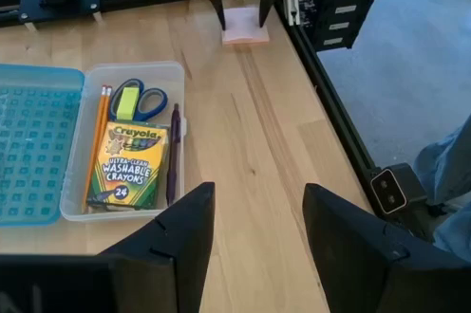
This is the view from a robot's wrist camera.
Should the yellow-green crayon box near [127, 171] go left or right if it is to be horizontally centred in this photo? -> right
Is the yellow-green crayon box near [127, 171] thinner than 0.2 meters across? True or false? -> true
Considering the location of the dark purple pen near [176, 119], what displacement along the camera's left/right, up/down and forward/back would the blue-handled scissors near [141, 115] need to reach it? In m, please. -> 0.049 meters to the right, 0.006 meters down, 0.015 meters back
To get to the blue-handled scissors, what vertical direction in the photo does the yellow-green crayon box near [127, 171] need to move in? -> up
